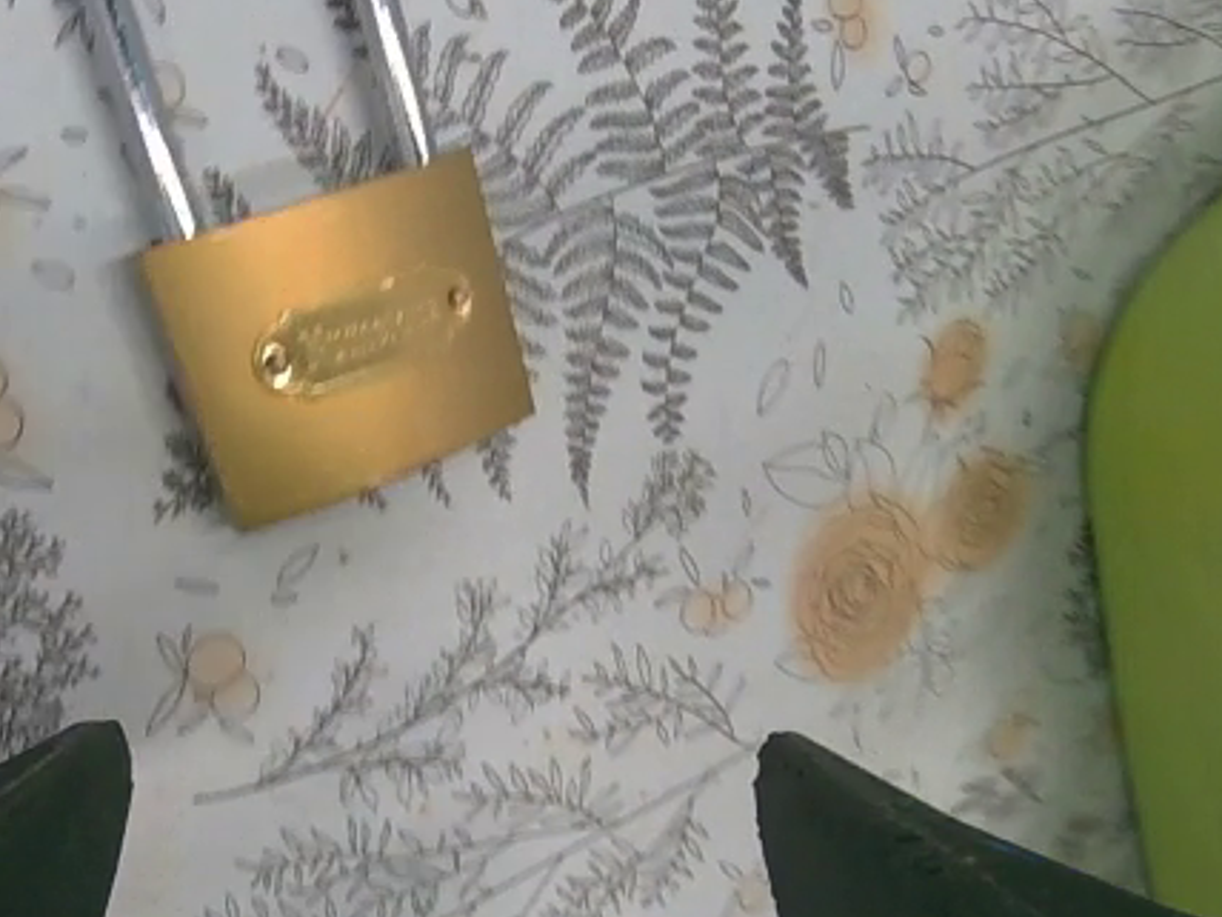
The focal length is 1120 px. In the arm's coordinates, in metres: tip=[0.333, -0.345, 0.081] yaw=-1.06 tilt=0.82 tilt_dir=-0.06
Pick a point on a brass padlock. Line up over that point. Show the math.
Brass padlock: at (335, 355)
Where the gripper would land: (278, 662)
Offset right in the image ≈ 0.004 m
Offset up in the image ≈ 0.052 m
Image right, in the arm's axes = (cos(yaw), sin(yaw)) = (cos(-1.06), sin(-1.06)) = (0.489, -0.872)
Image up, in the arm's axes = (-sin(yaw), cos(yaw)) = (0.872, 0.489)
Move = offset right × image right + offset up × image up = 0.004 × (0.489, -0.872) + 0.052 × (0.872, 0.489) = (0.047, 0.022) m
Goal = tip + move = (0.333, -0.345) + (0.047, 0.022) = (0.380, -0.323) m
Length of the move = √(0.047² + 0.022²) = 0.052 m
Lined up already (within 0.02 m)? 0.052 ≥ 0.02, so no
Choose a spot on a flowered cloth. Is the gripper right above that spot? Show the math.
Flowered cloth: at (529, 755)
Where the gripper would land: (278, 662)
Offset right in the image ≈ 0.053 m
Offset up in the image ≈ -0.026 m
Image right, in the arm's axes = (cos(yaw), sin(yaw)) = (cos(-1.06), sin(-1.06)) = (0.489, -0.872)
Image up, in the arm's axes = (-sin(yaw), cos(yaw)) = (0.872, 0.489)
Move = offset right × image right + offset up × image up = 0.053 × (0.489, -0.872) + (-0.026) × (0.872, 0.489) = (0.003, -0.059) m
Goal = tip + move = (0.333, -0.345) + (0.003, -0.059) = (0.336, -0.404) m
Length of the move = √(0.003² + (-0.059)²) = 0.059 m
Lined up (within 0.02 m)? 0.059 ≥ 0.02, so no
